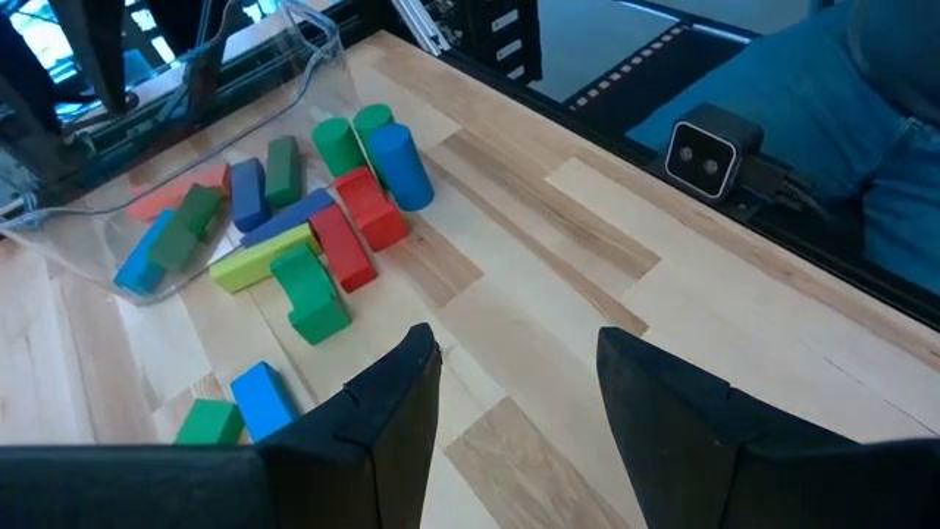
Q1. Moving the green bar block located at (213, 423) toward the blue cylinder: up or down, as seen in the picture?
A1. Up.

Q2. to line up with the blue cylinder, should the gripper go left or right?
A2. Left.

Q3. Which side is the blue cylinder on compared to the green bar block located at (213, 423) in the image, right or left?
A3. Right.

